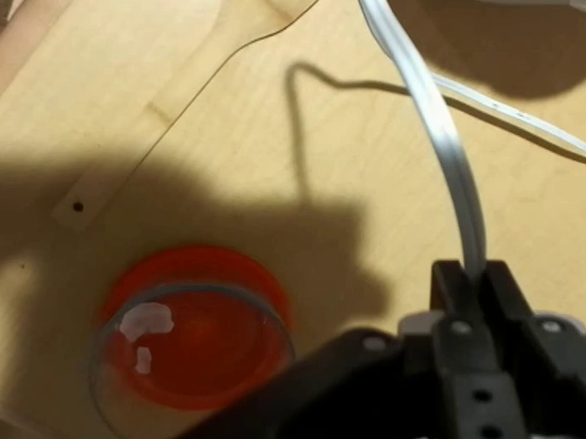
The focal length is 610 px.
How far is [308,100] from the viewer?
1.639ft

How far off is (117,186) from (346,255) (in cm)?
20.0

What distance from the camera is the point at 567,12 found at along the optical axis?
1.644ft

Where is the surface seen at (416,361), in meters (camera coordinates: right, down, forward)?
(0.025, 0.029, 0.122)

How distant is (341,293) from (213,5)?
0.872 feet

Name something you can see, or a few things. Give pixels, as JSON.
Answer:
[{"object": "cable", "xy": [434, 112]}]

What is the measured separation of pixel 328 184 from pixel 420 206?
0.088 m

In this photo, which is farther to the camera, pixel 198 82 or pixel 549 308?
pixel 549 308

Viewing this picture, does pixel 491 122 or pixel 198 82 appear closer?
pixel 198 82

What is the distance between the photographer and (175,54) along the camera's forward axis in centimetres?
47.6

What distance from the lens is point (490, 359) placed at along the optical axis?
0.364 feet

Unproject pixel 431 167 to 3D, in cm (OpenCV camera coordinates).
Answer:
(12.2, -4.5, 53.2)

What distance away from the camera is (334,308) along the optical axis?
0.566 m

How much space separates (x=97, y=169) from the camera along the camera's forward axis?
49.6 cm

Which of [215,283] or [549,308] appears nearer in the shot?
[215,283]

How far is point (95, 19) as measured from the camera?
46.4 cm

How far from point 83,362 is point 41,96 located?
224mm

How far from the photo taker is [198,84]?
0.483 metres
